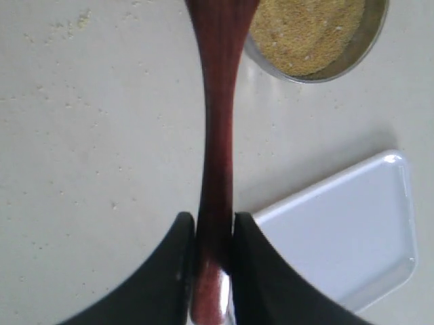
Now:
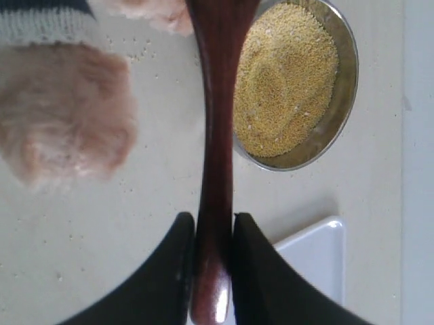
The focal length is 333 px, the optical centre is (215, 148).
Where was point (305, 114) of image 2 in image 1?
[336, 28]
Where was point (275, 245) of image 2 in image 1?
[324, 182]
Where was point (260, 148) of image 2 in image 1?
[289, 66]
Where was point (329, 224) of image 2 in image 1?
[386, 159]
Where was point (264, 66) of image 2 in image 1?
out of view
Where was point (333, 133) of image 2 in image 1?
[368, 42]
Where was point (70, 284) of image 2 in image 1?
[127, 210]
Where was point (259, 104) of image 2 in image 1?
[283, 22]
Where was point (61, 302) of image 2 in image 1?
[121, 227]
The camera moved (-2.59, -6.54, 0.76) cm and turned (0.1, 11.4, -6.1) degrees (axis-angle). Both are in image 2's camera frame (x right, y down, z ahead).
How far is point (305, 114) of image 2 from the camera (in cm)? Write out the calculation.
In image 1: (336, 28)
Lens distortion: small
Without the rotation = (336, 28) rotated by (-0.1, -11.4, 6.1) degrees = (276, 44)
Parallax in y = 44 − 114 = -70 px
Pixels from centre = 44 − 148 = -104 px
Depth = (focal length × move down − pixels from centre × move ahead) ÷ parallax = (333 × (-6.54) − (-104) × 0.76) ÷ (-70) = (-2177.82 − (-79.04)) ÷ (-70) = -2098.78 ÷ (-70) = 30.0 cm
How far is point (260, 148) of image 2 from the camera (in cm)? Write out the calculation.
In image 1: (289, 66)
Lens distortion: small
Without the rotation = (289, 66) rotated by (-0.1, -11.4, 6.1) degrees = (230, 73)
Parallax in y = 73 − 148 = -75 px
Pixels from centre = 73 − 148 = -75 px
Depth = (focal length × move down − pixels from centre × move ahead) ÷ parallax = (333 × (-6.54) − (-75) × 0.76) ÷ (-75) = (-2177.82 − (-57)) ÷ (-75) = -2120.82 ÷ (-75) = 28.3 cm
